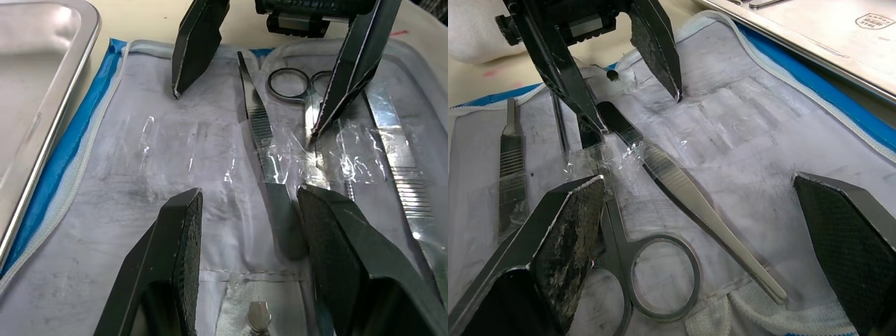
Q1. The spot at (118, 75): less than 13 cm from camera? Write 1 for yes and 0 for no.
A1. 0

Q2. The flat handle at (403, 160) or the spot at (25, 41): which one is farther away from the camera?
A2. the spot at (25, 41)

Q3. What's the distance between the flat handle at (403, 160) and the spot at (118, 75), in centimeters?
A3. roughly 15.0 cm

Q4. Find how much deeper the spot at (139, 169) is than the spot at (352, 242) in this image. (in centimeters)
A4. roughly 5.5 cm

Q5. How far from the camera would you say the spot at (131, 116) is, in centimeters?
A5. roughly 13.8 cm

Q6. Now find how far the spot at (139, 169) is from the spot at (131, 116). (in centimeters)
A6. roughly 3.4 cm

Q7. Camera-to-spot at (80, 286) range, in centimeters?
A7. roughly 9.2 cm

